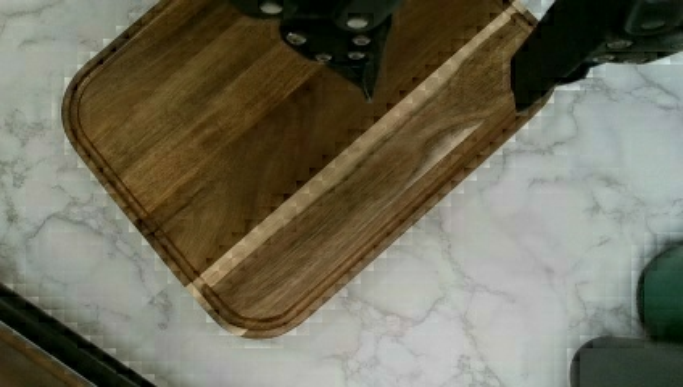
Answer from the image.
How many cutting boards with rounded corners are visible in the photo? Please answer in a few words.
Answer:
One cutting board
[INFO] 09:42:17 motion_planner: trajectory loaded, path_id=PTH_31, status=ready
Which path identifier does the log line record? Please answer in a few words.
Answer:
PTH_31
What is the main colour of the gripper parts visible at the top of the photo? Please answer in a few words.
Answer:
Black
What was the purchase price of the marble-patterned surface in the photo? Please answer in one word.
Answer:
Unknown
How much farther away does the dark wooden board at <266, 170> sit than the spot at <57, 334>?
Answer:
Approx. 7.8 cm.
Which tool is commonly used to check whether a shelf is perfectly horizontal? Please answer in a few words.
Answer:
A spirit level
